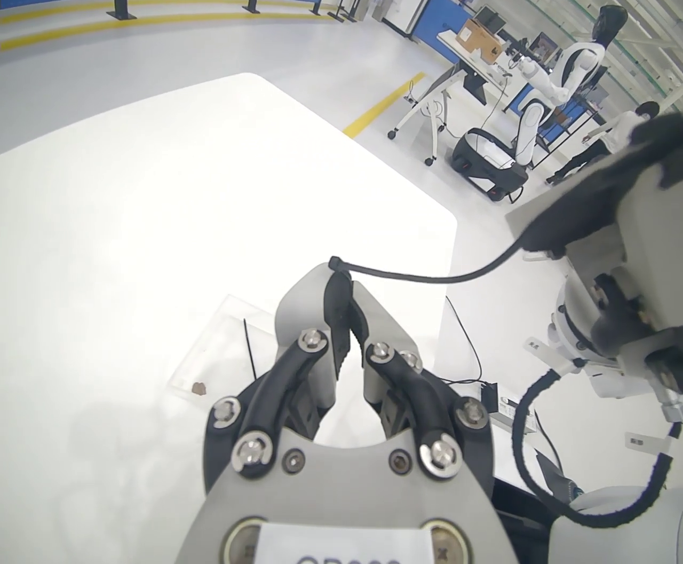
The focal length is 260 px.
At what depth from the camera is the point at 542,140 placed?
3.500m

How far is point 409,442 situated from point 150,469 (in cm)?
23.9

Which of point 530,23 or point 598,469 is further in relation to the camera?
point 530,23

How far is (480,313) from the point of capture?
63.48 inches

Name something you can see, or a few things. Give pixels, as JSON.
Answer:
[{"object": "zip tie", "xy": [406, 275]}]

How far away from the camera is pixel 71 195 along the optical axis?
26.3 centimetres

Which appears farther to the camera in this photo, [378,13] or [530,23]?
[378,13]

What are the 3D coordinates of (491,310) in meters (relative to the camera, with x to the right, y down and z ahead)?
(0.941, 0.186, 1.670)

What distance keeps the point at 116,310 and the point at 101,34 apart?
2.289 m

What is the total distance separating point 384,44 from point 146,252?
5.285 m

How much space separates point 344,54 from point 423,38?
2664 millimetres

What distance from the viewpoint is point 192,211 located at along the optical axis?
32.2cm

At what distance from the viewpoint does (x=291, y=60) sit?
7.380ft

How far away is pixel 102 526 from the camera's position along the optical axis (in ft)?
0.522

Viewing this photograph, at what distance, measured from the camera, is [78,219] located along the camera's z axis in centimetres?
25.5

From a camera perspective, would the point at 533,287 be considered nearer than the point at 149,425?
No

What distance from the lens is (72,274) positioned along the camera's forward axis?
0.755 ft

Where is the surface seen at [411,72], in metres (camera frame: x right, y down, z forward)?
(0.944, -3.156, 3.705)
